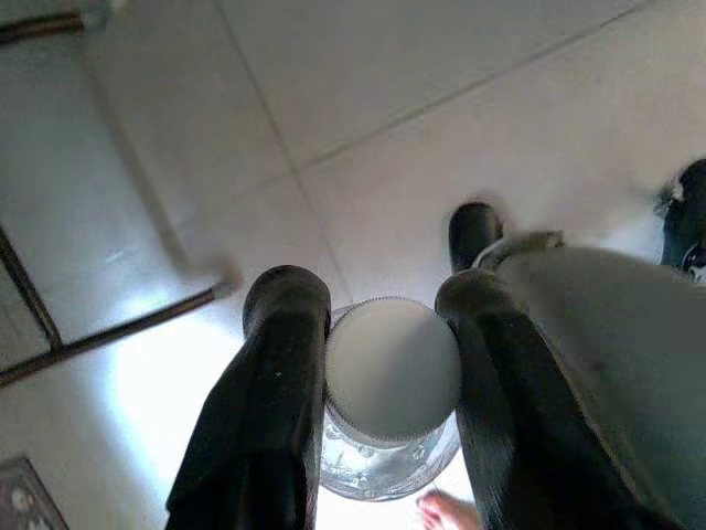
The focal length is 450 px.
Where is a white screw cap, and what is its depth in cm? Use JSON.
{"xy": [394, 372], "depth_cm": 8.2}
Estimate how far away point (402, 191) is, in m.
0.614
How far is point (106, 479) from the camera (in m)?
0.876
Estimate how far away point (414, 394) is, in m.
0.080
